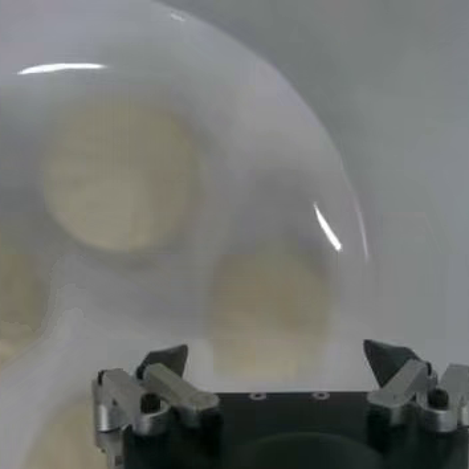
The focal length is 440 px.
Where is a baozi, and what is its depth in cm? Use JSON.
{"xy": [117, 172], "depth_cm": 23.8}
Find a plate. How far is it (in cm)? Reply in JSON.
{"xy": [341, 225], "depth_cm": 28.2}
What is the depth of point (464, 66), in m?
0.354
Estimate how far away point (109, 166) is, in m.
0.236
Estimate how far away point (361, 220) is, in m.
0.289
